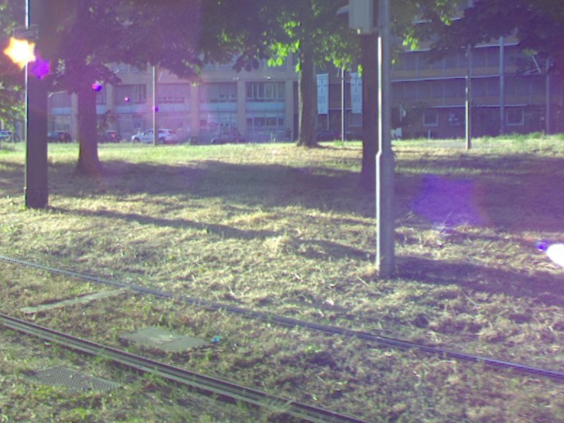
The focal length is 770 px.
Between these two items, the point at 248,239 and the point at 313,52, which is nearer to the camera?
the point at 248,239

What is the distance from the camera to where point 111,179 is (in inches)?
706

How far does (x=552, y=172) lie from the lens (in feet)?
48.5

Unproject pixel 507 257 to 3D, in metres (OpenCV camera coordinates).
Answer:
(2.09, 0.40, 7.57)

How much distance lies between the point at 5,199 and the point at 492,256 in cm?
1027

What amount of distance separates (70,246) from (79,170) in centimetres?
1210

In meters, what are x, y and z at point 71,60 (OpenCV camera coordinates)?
(-4.57, -3.15, 16.17)

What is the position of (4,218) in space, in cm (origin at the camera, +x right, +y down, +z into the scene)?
(-453, 12, 1231)

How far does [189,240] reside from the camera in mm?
9222

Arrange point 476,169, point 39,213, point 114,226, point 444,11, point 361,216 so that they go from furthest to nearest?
point 444,11
point 476,169
point 39,213
point 114,226
point 361,216

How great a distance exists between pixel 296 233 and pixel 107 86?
9.86 metres

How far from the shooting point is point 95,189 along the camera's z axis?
51.6 ft

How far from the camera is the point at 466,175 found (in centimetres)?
1568

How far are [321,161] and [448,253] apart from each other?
42.3 ft

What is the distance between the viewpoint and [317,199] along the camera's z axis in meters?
12.3

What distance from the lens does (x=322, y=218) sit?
33.6ft

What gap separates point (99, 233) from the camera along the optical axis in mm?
10190

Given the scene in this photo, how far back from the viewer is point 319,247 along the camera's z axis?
8265mm

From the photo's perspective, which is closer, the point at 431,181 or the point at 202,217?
the point at 202,217

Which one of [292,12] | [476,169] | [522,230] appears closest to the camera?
[522,230]

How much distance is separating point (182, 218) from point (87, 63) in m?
7.40

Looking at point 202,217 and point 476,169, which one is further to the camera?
point 476,169

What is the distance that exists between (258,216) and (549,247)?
12.5 ft
